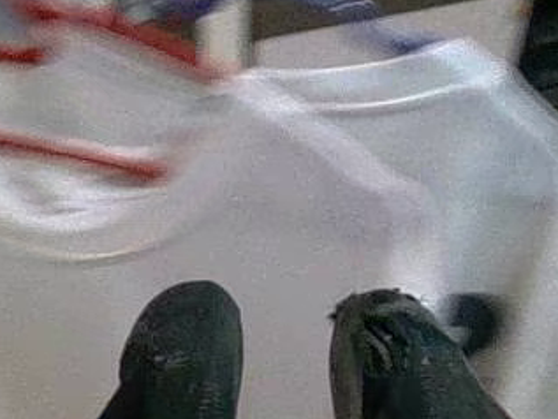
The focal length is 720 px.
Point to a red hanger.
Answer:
(22,147)

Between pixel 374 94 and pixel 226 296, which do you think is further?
pixel 374 94

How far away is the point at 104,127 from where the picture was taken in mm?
281

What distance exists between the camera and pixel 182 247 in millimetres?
270

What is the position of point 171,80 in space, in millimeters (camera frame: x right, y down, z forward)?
(-39, -47, 265)

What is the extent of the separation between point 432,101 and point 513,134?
3.6 cm

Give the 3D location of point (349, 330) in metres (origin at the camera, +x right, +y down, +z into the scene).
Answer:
(0.008, 0.015, 0.087)

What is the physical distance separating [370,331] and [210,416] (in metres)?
0.023

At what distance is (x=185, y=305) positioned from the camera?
0.277 feet

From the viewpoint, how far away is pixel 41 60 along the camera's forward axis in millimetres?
279

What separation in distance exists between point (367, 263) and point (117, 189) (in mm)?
105

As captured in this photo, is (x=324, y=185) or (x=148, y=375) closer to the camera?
(x=148, y=375)

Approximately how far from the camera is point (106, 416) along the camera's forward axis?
70mm

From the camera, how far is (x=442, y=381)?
0.233 ft

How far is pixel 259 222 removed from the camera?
253mm

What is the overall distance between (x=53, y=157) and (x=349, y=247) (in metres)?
0.130

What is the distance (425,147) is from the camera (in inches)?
11.52
